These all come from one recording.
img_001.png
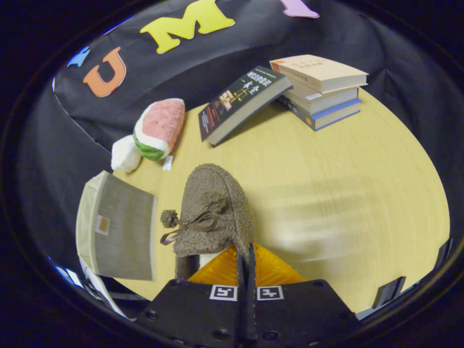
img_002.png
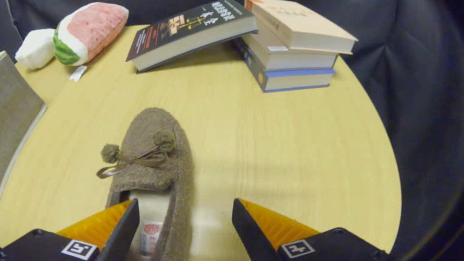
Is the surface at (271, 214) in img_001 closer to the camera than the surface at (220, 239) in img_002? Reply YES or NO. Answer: NO.
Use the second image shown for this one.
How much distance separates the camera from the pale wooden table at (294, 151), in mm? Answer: 267 millimetres.
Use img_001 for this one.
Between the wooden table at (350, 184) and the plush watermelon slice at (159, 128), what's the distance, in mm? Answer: 504 millimetres.
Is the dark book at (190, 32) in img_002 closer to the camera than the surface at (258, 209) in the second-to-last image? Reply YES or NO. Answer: NO.
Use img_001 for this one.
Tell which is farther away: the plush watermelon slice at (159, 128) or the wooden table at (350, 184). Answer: The plush watermelon slice.
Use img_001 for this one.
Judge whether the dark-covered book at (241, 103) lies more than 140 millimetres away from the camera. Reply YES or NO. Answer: YES.
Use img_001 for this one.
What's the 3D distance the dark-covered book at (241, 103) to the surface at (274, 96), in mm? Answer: 80 millimetres.
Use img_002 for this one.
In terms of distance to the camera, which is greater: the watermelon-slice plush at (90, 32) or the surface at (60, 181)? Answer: The watermelon-slice plush at (90, 32).
